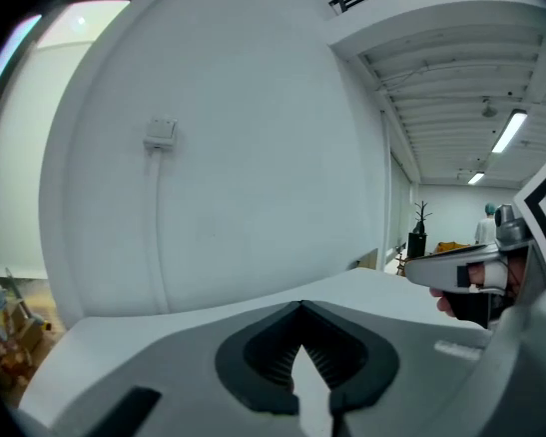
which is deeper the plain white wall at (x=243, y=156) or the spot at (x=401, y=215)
The spot at (x=401, y=215) is farther.
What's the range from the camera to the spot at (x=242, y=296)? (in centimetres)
Somewhere near 50.9 cm.
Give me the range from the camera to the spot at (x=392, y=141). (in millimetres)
Maybe 1871 mm.
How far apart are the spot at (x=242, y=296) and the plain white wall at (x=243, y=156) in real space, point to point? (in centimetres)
Straight line: 49.4 cm.
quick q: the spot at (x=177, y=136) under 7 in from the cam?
no
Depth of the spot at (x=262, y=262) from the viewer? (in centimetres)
It's 55.5 cm away.
